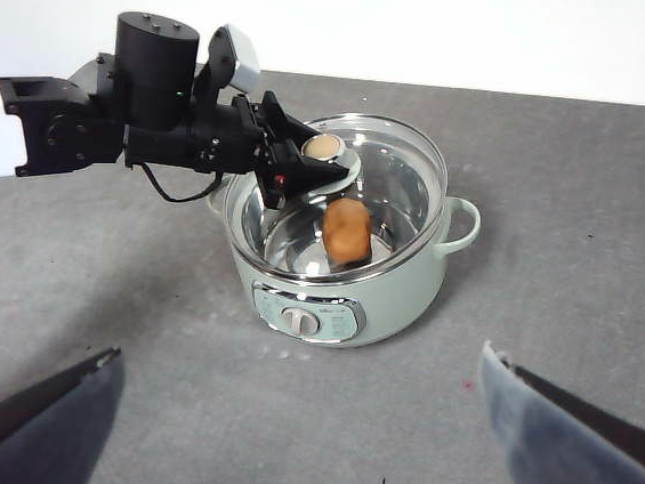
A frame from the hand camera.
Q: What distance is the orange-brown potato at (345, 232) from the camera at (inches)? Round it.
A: roughly 22 inches
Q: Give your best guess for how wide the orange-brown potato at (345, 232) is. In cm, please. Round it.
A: roughly 5 centimetres
